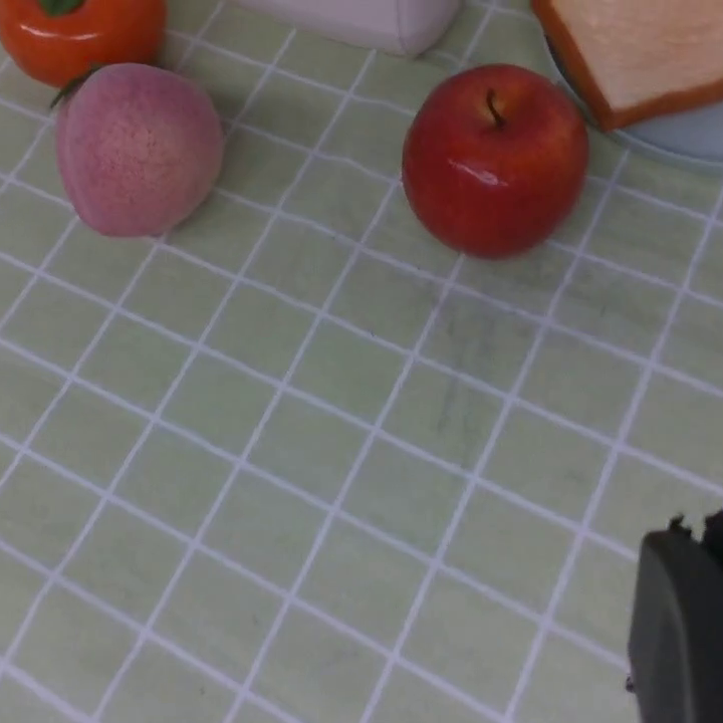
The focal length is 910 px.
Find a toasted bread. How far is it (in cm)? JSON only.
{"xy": [662, 56], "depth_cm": 41.2}
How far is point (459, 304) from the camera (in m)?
0.426
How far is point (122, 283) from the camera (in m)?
0.457
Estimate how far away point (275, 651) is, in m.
0.374
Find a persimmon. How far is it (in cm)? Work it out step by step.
Location: (63, 36)
Endpoints: (1, 44), (162, 44)
Size in pixels = 162 − 1 = 161 px
Real size ≈ 8.2 cm
Depth = focal length × real size / size in pixels = 910 × 8.2 / 161 = 46.3 cm
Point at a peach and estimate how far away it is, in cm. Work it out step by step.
Location: (140, 127)
Endpoints: (139, 64), (139, 235)
Size in pixels = 235 − 64 = 171 px
Real size ≈ 7.7 cm
Depth = focal length × real size / size in pixels = 910 × 7.7 / 171 = 41.0 cm
